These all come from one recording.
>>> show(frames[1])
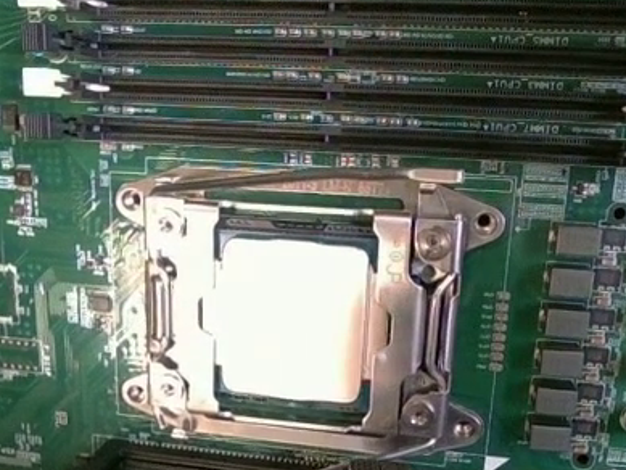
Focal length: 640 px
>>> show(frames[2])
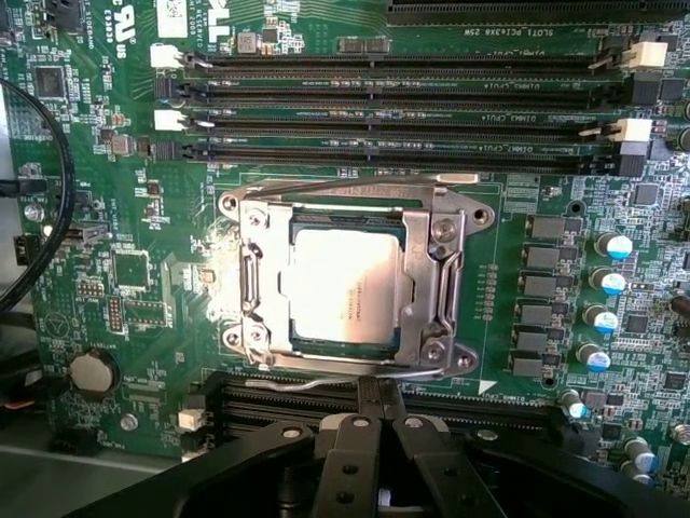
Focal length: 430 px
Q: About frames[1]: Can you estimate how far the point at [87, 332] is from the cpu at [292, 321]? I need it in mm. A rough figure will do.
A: 63
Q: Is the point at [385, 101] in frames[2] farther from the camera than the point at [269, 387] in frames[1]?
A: No
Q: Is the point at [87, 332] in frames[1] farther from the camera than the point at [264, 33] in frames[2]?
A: Yes
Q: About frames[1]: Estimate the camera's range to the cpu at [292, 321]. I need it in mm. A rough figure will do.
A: 164
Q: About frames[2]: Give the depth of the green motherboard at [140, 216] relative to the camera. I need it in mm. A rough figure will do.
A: 172
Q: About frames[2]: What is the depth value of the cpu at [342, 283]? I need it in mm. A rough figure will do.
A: 157
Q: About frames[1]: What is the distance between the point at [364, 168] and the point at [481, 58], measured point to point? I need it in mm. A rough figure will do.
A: 38
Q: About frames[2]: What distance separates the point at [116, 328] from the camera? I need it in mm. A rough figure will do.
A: 185
